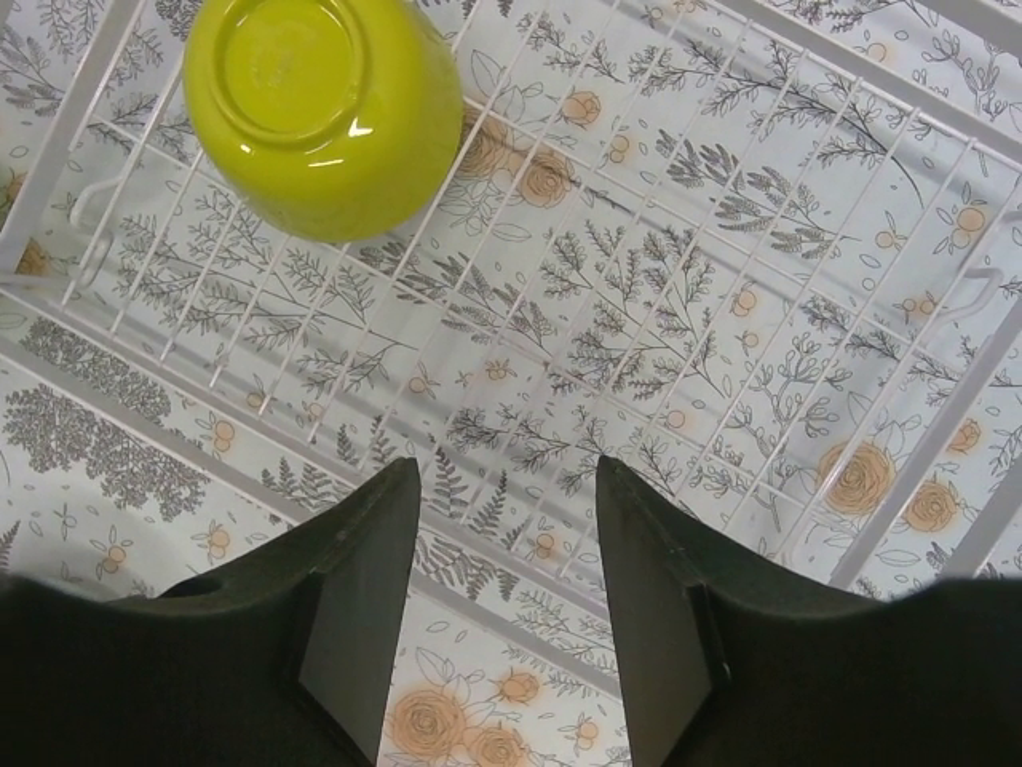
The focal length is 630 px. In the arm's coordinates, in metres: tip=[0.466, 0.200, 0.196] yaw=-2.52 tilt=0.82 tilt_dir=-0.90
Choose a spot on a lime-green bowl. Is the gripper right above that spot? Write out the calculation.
Lime-green bowl: at (324, 103)
Where the gripper would land: (528, 409)
Offset right in the image: about -0.071 m
Offset up in the image: about 0.120 m
Image right, in the arm's axes = (cos(yaw), sin(yaw)) = (cos(-2.52), sin(-2.52)) = (-0.813, -0.582)
Image up, in the arm's axes = (-sin(yaw), cos(yaw)) = (0.582, -0.813)
Move = offset right * image right + offset up * image up = -0.071 * (-0.813, -0.582) + 0.120 * (0.582, -0.813) = (0.128, -0.056) m
New position = tip + move = (0.466, 0.200) + (0.128, -0.056) = (0.594, 0.144) m
Distance to move = sqrt(0.128^2 + (-0.056)^2) = 0.140 m
Lined up (within 0.02 m)? 0.140 >= 0.02, so no
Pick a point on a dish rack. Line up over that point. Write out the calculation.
Dish rack: at (342, 424)
Where the gripper would land: (528, 409)
Offset right in the image: about -0.099 m
Offset up in the image: about -0.008 m
Image right, in the arm's axes = (cos(yaw), sin(yaw)) = (cos(-2.52), sin(-2.52)) = (-0.813, -0.582)
Image up, in the arm's axes = (-sin(yaw), cos(yaw)) = (0.582, -0.813)
Move = offset right * image right + offset up * image up = -0.099 * (-0.813, -0.582) + (-0.008) * (0.582, -0.813) = (0.076, 0.064) m
New position = tip + move = (0.466, 0.200) + (0.076, 0.064) = (0.542, 0.264) m
Distance to move = sqrt(0.076^2 + 0.064^2) = 0.099 m
Lined up before moving (within 0.02 m)? 0.099 >= 0.02, so no
